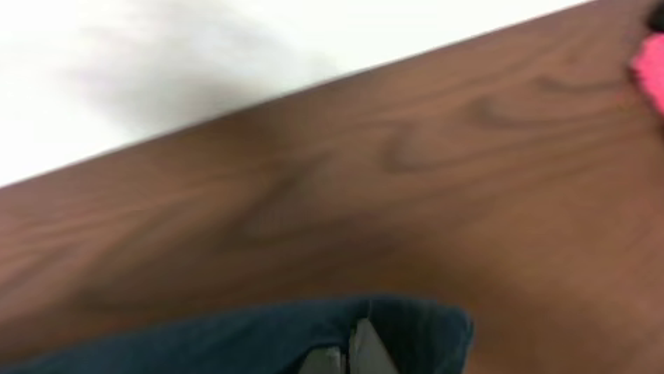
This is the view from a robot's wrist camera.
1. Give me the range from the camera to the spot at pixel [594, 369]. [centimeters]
Close to 29.9 centimeters.
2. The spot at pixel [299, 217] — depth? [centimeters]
Somewhere near 34.1 centimeters.
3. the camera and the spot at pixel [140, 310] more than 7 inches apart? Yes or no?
yes
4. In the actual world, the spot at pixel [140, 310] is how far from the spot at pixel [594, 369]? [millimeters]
Roughly 309 millimeters in a straight line.
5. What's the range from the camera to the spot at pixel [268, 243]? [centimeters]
The depth is 33.1 centimeters.
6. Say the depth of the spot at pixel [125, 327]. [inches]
Close to 11.9 inches.
